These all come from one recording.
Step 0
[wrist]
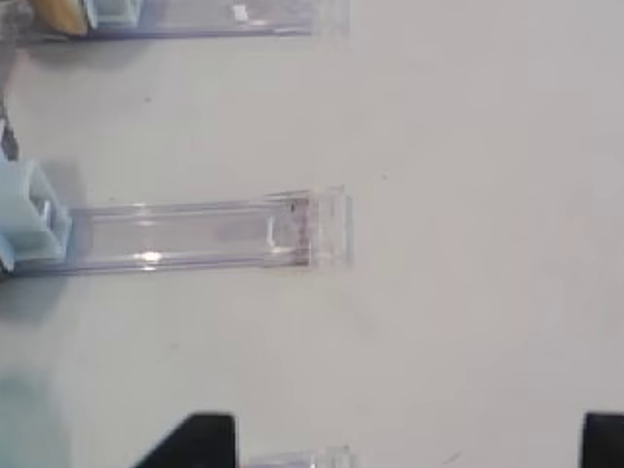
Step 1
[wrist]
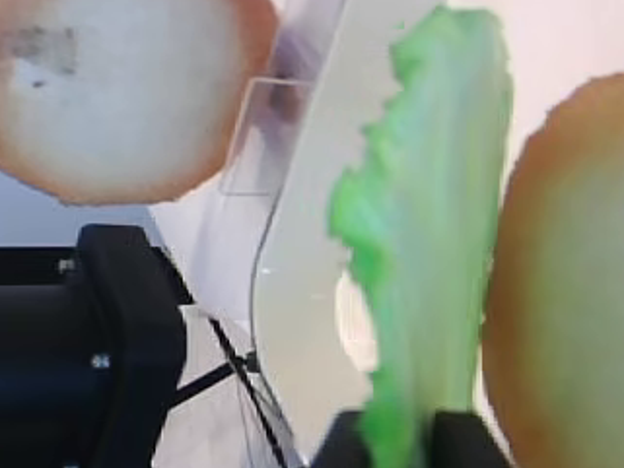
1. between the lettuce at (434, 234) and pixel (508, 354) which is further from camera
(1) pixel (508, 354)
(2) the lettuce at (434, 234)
(1)
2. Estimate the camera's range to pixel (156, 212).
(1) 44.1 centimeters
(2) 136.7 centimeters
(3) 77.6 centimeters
(1)
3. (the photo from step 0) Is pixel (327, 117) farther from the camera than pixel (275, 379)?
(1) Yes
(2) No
(1)
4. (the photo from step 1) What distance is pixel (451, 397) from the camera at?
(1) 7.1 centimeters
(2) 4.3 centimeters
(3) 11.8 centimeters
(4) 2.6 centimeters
(3)
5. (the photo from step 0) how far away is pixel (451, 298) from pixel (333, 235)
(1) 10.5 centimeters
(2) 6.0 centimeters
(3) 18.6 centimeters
(2)
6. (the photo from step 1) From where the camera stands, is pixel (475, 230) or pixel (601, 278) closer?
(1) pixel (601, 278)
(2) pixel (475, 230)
(2)
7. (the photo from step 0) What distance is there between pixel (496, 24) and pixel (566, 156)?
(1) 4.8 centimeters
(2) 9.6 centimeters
(2)
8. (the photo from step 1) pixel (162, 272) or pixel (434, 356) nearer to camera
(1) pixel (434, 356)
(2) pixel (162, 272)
(1)
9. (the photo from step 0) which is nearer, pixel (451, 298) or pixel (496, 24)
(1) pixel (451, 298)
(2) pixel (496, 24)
(1)
